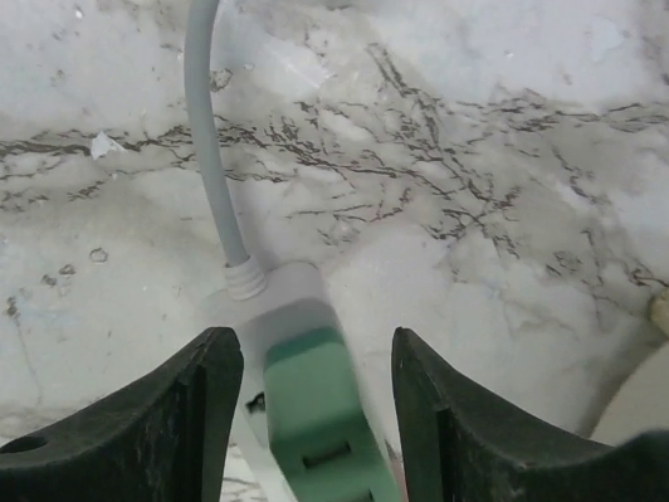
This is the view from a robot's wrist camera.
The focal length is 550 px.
- Would you say the spot at <355, 172> is behind the spot at <653, 344>, depth-wise, from the camera's view?
- No.
- the depth at the spot at <640, 140>? In cm, please.
- Approximately 21.3 cm.
- How far does the spot at <376, 469> lie from the point of view of this shot? In cm, please.
- Its depth is about 13.5 cm.
- I want to know how far the spot at <606, 87> is from the camera. In cm, please.
- The camera is 20.4 cm from the spot at <606, 87>.
